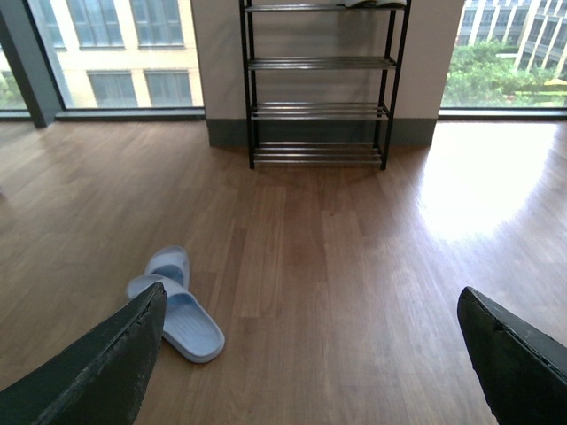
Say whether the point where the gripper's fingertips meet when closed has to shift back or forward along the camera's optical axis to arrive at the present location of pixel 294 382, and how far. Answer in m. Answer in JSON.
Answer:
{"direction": "forward", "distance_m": 0.518}

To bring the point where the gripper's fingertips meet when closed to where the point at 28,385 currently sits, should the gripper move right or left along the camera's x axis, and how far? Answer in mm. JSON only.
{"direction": "left", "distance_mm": 53}

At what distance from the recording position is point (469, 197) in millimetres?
1163

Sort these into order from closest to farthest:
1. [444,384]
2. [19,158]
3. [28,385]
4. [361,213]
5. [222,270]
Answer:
1. [28,385]
2. [444,384]
3. [222,270]
4. [361,213]
5. [19,158]

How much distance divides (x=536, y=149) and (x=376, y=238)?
1.029 m

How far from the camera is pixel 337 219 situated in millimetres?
1056

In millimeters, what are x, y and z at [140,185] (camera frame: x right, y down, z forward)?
(-511, -112, 1254)

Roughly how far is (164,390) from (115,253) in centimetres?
44.2

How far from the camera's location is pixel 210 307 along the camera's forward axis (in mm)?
763

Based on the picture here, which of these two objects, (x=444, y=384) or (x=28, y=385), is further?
(x=444, y=384)

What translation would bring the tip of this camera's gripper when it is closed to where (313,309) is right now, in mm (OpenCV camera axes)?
(55, 177, 658)

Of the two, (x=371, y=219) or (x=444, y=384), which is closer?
(x=444, y=384)

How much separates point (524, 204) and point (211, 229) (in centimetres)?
98.1

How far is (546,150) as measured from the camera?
1463 millimetres

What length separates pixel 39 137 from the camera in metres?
1.699

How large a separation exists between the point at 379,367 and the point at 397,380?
0.037m

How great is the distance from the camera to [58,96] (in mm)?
1781

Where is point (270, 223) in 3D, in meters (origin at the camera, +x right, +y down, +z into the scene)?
(-0.038, 0.020, 1.040)

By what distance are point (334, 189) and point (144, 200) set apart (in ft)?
2.087

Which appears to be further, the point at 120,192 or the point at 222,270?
the point at 120,192

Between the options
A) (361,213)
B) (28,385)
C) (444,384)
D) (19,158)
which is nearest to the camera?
(28,385)

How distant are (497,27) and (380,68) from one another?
29.71 inches

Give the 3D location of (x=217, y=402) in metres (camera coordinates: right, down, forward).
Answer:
(-0.111, 0.312, 0.588)

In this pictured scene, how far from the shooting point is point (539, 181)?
125.2 centimetres

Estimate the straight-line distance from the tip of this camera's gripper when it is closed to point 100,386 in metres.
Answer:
0.055

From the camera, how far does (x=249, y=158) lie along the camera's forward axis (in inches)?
54.20

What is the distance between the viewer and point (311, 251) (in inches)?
36.50
